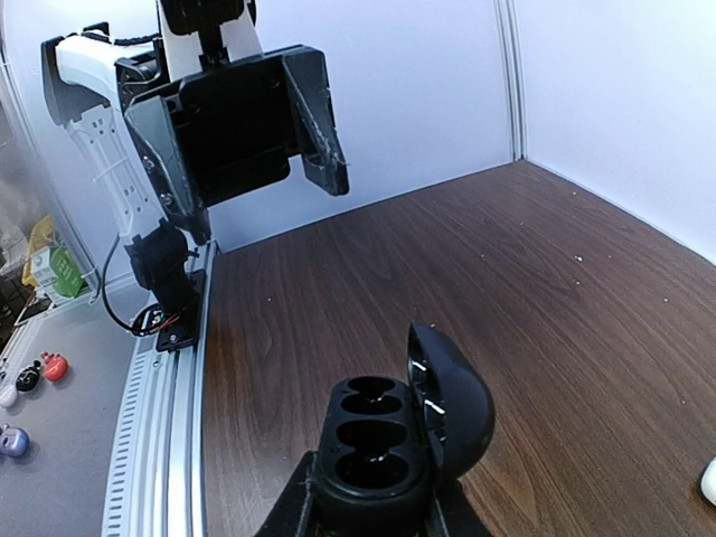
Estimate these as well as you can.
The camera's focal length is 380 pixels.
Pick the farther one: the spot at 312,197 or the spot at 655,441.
the spot at 312,197

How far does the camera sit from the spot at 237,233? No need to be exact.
744 mm

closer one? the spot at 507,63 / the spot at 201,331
the spot at 201,331

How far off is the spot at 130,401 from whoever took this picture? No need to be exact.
414 mm

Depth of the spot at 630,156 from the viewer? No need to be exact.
517 mm

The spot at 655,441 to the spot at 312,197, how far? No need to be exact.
685 mm

